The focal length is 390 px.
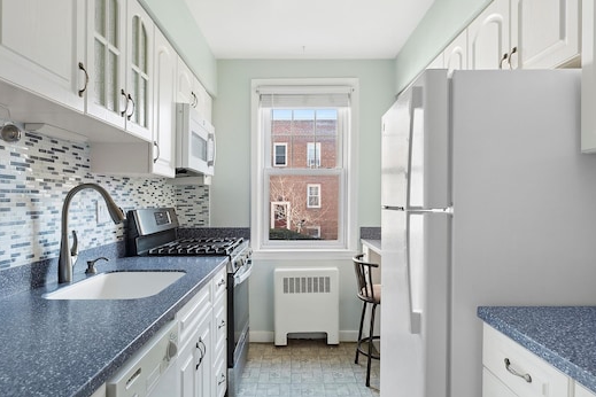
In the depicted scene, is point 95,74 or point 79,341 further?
point 95,74

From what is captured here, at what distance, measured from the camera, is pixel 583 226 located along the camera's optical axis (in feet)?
4.29

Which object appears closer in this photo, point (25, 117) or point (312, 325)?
point (25, 117)

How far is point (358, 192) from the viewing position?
341 centimetres

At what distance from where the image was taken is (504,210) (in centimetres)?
132

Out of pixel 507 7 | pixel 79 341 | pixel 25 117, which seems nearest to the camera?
pixel 79 341

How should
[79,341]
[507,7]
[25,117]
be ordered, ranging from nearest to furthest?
[79,341], [25,117], [507,7]

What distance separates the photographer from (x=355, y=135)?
11.2ft

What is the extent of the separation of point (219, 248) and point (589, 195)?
76.1 inches

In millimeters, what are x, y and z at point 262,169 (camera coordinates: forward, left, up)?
(3505, 325, 267)

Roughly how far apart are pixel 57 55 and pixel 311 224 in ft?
8.78

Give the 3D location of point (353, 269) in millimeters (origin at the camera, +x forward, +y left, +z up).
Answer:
(3417, -480, -616)

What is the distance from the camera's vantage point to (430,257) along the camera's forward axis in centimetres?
134

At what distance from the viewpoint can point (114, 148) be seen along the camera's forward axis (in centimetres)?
190

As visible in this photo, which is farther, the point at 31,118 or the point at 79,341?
the point at 31,118

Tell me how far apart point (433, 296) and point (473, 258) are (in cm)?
19

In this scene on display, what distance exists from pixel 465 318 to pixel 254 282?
2.31 meters

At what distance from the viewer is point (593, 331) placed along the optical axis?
42.2 inches

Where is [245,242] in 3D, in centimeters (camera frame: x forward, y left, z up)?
(300, 41, -34)

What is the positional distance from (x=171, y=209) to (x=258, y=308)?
1151 millimetres

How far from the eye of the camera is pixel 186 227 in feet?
10.8

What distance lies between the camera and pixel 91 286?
1654 millimetres

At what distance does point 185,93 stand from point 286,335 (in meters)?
2.11
